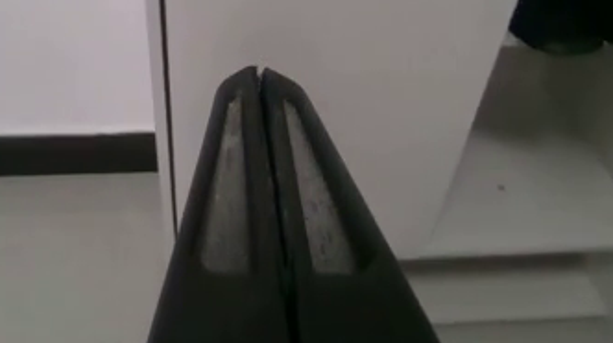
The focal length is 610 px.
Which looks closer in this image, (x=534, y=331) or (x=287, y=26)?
(x=287, y=26)

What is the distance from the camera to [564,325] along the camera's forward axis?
2.862 feet

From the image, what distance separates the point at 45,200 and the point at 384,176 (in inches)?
21.91

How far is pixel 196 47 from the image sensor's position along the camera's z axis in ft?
1.49

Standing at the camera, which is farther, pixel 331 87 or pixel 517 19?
pixel 517 19

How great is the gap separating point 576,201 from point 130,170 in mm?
622

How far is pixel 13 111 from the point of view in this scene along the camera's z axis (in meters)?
0.83

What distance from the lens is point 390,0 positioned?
46.0 centimetres

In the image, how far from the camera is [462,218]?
0.76 m

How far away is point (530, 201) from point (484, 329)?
187 mm

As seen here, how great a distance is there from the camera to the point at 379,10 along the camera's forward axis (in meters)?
0.47

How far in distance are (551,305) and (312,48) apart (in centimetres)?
56.5

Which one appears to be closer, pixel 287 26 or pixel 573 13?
pixel 287 26

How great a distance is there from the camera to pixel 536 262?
89.8 cm

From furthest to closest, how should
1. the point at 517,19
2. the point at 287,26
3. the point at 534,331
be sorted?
1. the point at 534,331
2. the point at 517,19
3. the point at 287,26

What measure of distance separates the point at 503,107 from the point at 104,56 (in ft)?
1.86

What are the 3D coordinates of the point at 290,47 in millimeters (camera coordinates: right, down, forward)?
(-14, -99, 471)

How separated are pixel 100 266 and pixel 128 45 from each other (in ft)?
1.03

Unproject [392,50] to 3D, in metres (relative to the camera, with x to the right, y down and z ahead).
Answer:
(0.067, -0.098, 0.495)

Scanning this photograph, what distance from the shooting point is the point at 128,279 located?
818 millimetres

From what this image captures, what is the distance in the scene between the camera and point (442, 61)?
51.3 cm

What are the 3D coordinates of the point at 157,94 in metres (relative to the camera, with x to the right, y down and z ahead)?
(-0.120, -0.062, 0.469)

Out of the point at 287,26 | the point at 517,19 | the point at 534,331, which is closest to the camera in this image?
the point at 287,26
